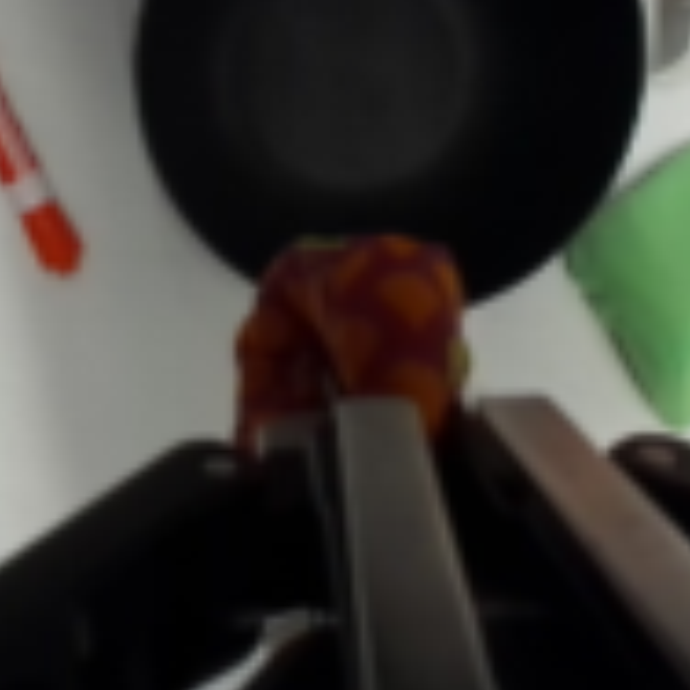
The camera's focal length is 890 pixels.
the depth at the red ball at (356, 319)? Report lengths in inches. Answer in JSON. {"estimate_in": 5.4}
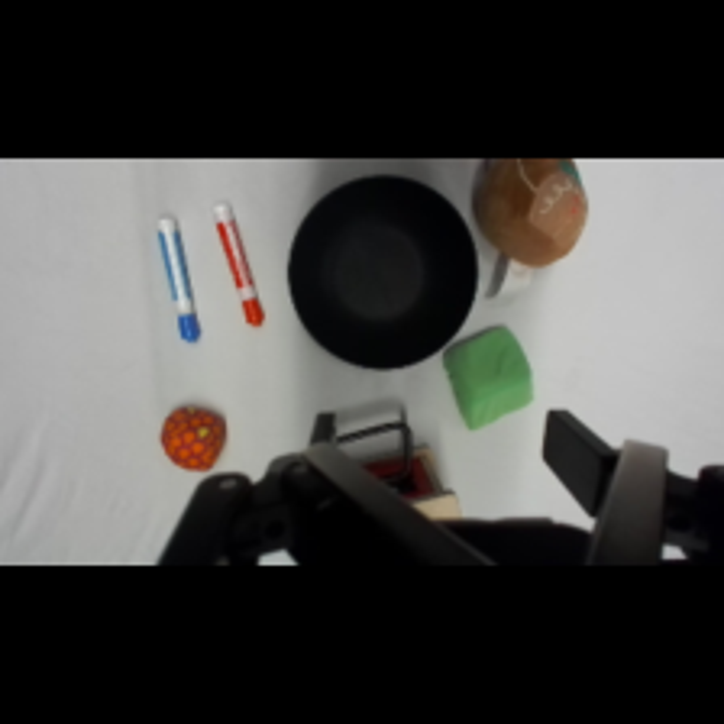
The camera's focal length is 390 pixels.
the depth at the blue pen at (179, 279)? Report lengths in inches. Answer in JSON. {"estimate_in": 15.6}
